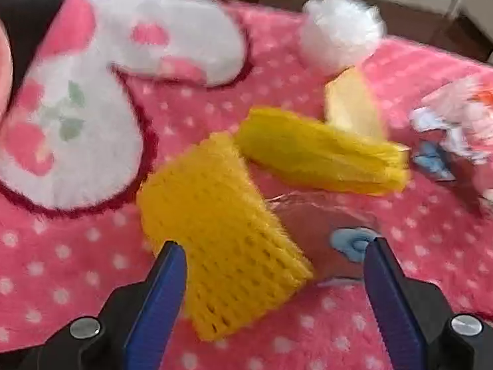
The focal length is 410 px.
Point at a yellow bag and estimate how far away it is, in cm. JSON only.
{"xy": [305, 152], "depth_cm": 22.1}
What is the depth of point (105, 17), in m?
0.287
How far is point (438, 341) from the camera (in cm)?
7.4
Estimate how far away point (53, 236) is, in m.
0.171
